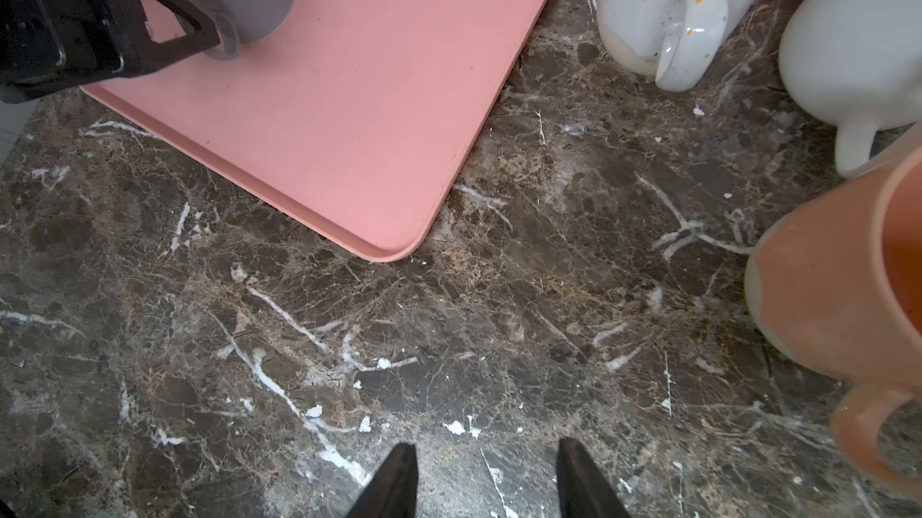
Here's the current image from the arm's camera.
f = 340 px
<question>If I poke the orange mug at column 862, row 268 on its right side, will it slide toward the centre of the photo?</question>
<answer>yes</answer>
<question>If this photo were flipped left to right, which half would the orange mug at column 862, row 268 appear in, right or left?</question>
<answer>left</answer>
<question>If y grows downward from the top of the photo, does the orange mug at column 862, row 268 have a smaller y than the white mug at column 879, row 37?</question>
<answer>no</answer>
